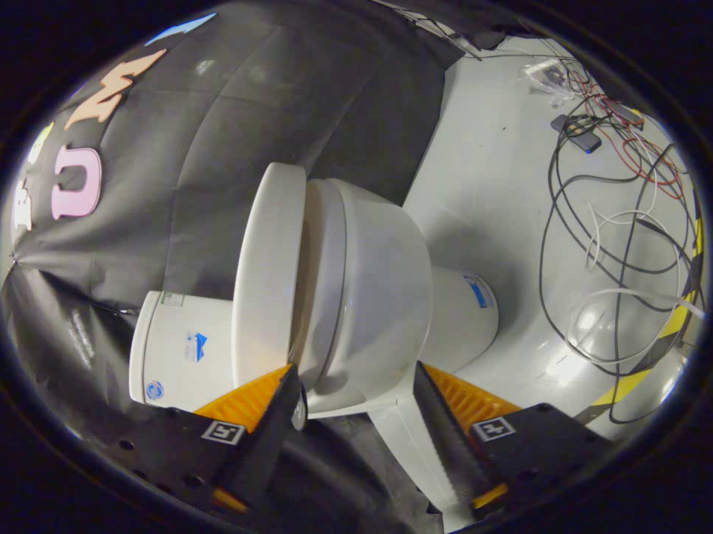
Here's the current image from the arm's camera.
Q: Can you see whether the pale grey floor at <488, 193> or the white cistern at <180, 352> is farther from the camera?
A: The pale grey floor.
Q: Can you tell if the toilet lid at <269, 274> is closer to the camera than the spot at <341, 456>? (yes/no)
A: Yes.
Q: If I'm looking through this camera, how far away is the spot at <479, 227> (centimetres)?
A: Approximately 43.8 centimetres.
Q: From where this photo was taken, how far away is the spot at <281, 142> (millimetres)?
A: Approximately 485 millimetres.
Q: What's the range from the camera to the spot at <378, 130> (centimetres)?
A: Approximately 54.1 centimetres.
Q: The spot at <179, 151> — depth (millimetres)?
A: Approximately 398 millimetres.
